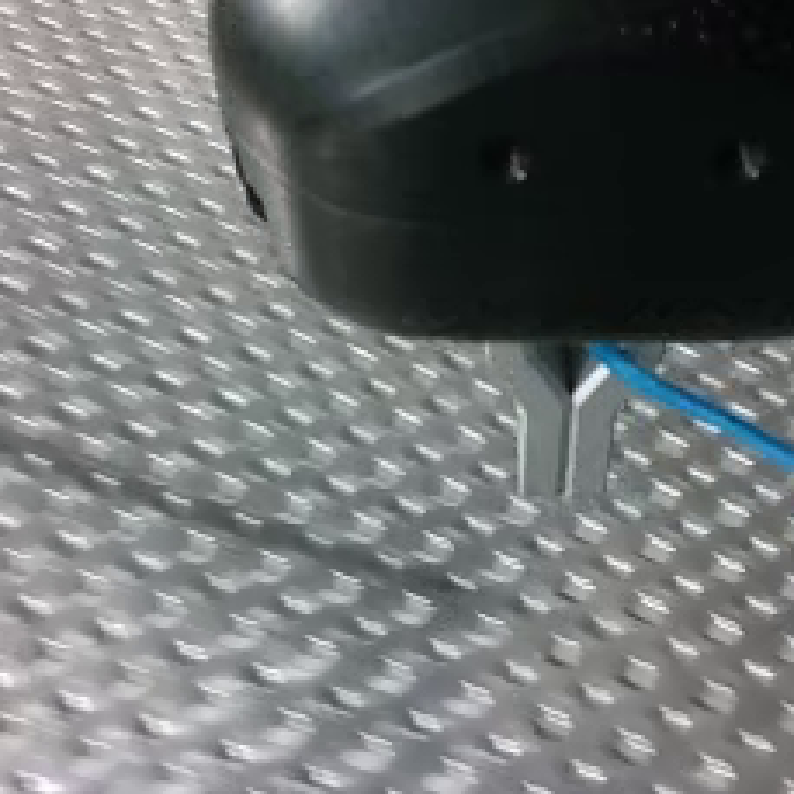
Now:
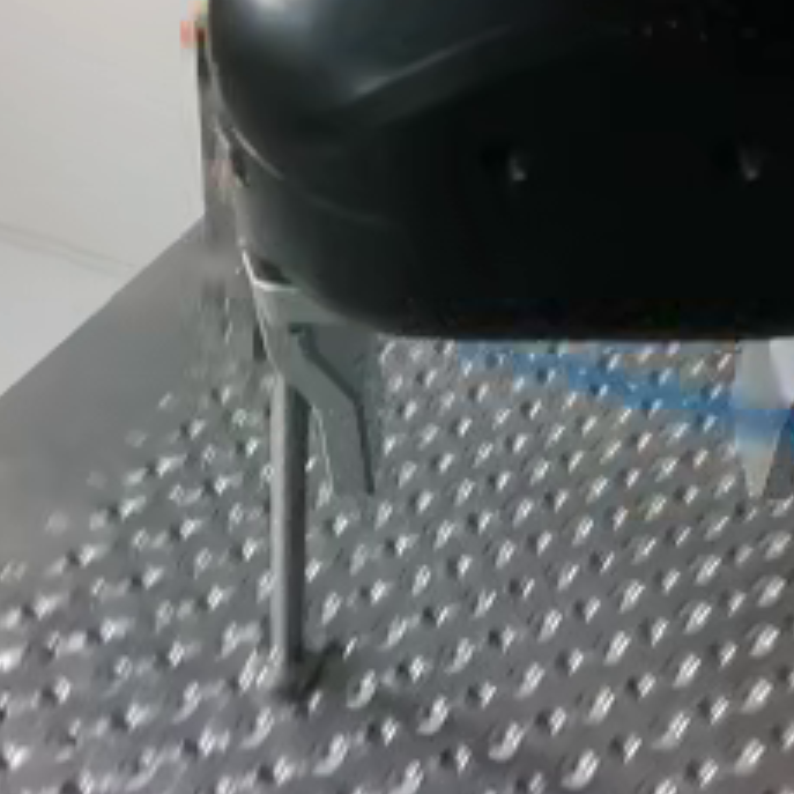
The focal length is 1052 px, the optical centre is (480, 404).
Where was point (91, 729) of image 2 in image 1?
out of view
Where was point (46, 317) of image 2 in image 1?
out of view
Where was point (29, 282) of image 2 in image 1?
out of view
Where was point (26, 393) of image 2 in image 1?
out of view
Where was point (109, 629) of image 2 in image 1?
out of view
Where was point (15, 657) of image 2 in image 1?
out of view
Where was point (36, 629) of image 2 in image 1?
out of view
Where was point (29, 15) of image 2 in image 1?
out of view
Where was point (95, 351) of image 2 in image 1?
out of view
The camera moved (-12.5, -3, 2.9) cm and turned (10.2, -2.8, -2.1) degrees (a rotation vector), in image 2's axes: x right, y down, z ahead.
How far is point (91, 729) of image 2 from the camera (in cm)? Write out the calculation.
Same point in image 1: out of view, so can't triangulate
Depth by eye ≈ 26.2 cm
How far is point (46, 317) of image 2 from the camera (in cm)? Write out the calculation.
Same point in image 1: out of view, so can't triangulate
Depth by eye ≈ 151.4 cm
